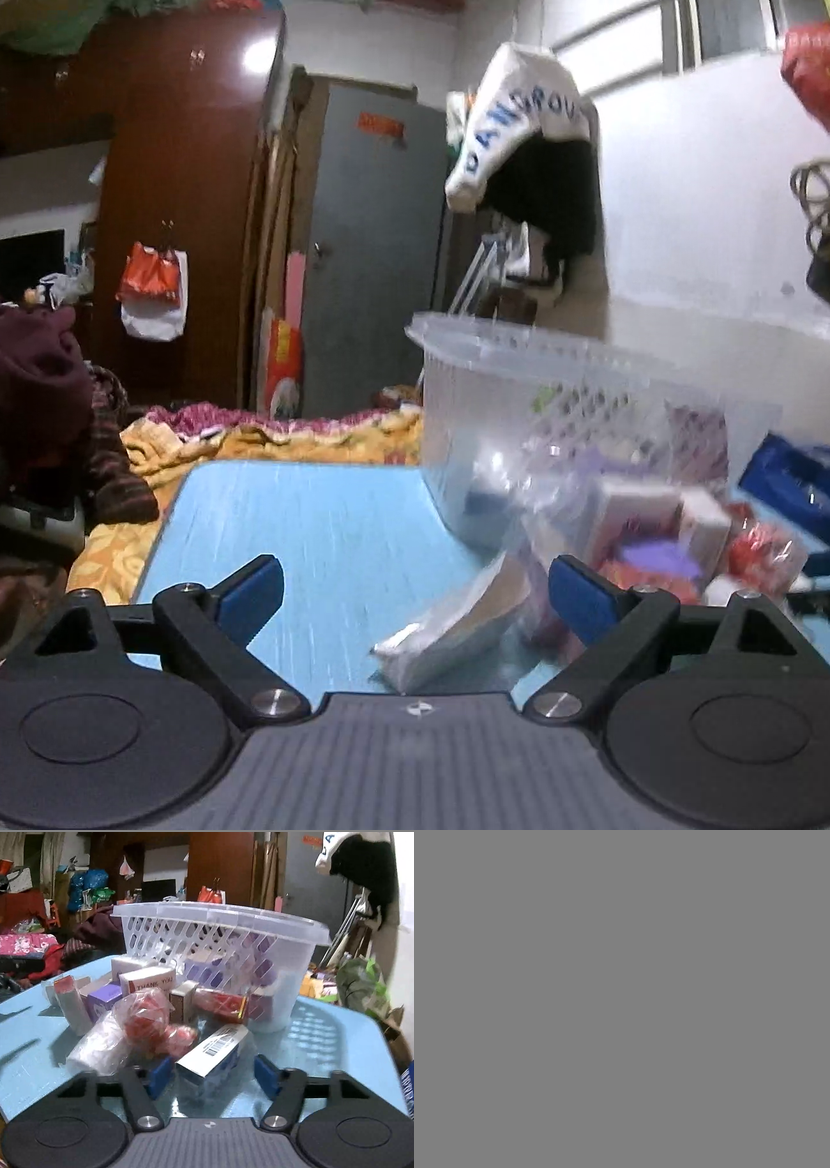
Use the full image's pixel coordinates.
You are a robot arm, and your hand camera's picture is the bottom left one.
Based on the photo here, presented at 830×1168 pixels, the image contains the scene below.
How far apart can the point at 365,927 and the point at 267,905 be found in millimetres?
1460

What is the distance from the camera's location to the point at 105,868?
2.67 meters

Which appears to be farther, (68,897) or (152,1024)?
(68,897)

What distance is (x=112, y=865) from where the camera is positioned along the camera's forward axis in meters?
2.61

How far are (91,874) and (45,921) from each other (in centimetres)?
97.9

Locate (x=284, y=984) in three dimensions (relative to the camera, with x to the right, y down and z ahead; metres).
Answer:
(0.079, -0.017, 0.210)

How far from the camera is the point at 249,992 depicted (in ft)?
0.75

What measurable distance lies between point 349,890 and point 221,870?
1542mm

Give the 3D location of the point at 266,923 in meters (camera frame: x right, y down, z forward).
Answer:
(0.051, -0.067, 0.175)

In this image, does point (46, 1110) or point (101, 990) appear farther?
point (101, 990)

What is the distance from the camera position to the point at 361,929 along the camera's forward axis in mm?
1209

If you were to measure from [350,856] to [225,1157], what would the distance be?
1295 mm

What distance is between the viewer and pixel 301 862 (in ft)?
6.54

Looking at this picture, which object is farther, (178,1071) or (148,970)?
(148,970)

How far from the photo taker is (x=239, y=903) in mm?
2206

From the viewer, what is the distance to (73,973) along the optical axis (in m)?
0.39

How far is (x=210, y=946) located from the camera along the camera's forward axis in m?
0.23
